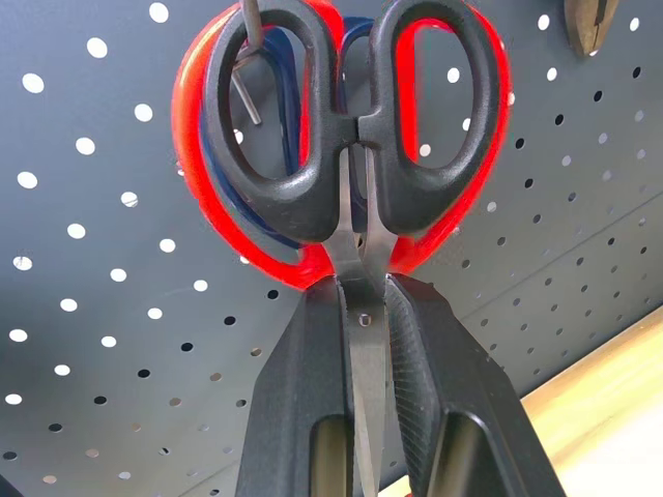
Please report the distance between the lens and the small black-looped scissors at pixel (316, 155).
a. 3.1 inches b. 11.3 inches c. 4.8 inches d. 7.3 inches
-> a
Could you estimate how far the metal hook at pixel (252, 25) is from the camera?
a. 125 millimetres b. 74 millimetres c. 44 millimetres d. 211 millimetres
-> b
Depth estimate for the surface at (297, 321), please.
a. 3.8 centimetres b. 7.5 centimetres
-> b
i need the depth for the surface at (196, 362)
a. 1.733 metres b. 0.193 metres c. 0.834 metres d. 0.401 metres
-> b
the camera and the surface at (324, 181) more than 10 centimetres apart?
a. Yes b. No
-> b
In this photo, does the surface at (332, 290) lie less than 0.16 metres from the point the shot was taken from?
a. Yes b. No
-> a
